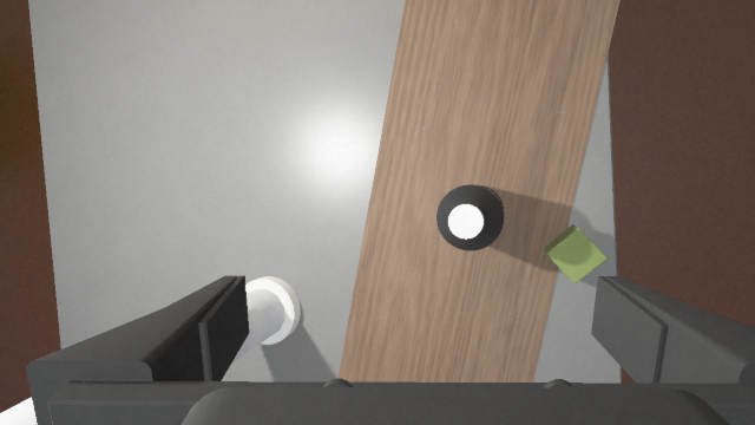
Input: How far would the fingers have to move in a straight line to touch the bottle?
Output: The separation between the fingertips and the bottle measures 27.5 cm.
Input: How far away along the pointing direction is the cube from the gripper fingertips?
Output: The axial distance from the jaws to the cube is 33.5 cm.
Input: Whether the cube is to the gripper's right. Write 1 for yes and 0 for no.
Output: 1
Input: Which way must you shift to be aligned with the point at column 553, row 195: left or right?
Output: The point at column 553, row 195 lies to the gripper's right.
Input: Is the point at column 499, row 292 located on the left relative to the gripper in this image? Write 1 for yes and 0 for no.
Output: 0
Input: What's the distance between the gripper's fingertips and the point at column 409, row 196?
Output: Right now, the point at column 409, row 196 is 43.8 cm from the gripper tips.
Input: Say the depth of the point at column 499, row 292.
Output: Seen from the camera, the point at column 499, row 292 lies at a depth of 53.2 cm.
